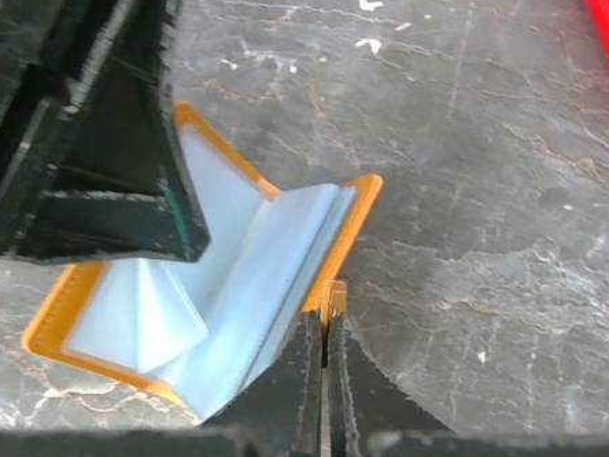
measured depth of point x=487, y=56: 0.284 m
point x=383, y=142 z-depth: 0.278 m
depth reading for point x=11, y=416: 0.265 m
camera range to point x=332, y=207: 0.214 m
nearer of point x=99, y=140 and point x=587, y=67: Point x=99, y=140
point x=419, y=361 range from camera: 0.241 m
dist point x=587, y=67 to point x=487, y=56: 0.046 m
